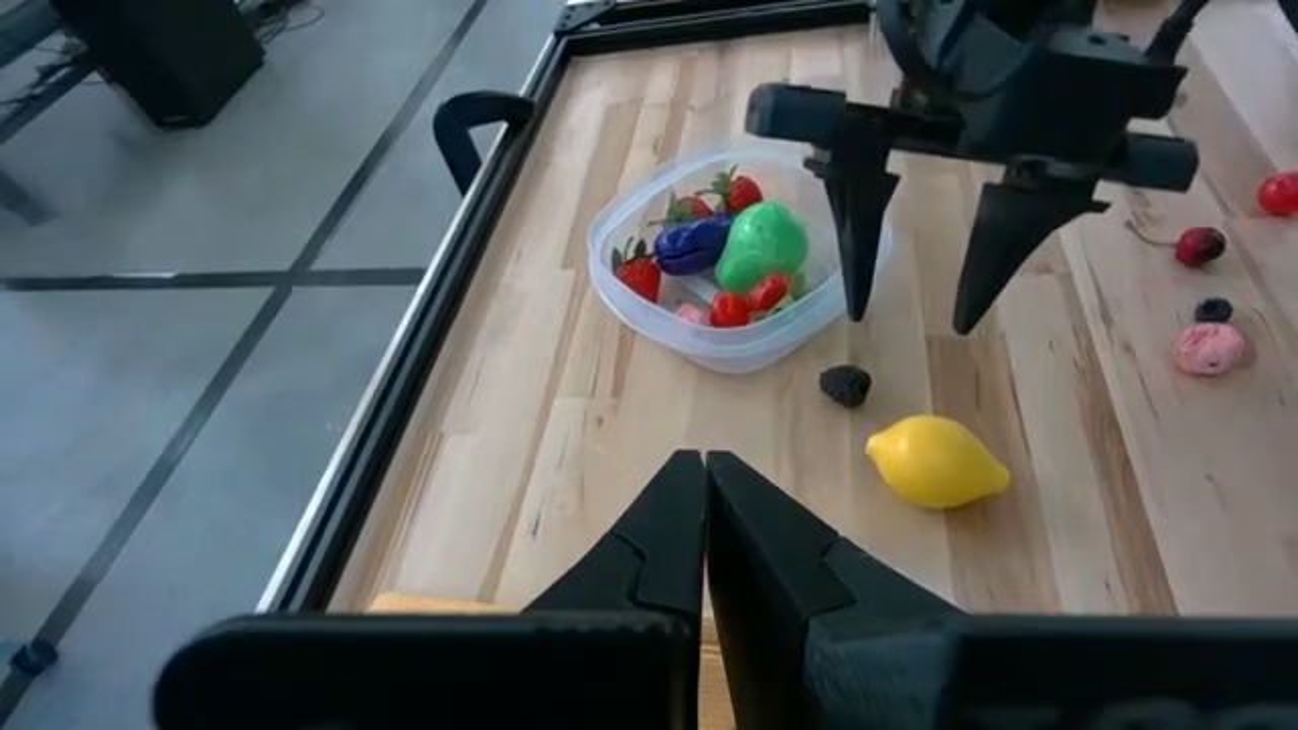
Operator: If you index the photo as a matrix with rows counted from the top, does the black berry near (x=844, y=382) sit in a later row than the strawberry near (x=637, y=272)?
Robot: yes
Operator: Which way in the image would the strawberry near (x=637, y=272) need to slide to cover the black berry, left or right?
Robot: right
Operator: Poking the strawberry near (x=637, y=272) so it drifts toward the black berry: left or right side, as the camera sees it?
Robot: left
